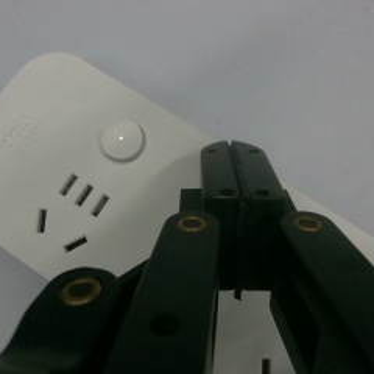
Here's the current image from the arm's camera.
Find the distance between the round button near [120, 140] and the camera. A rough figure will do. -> It's about 0.11 meters away.
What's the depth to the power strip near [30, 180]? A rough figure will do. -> I'd say 0.11 meters.
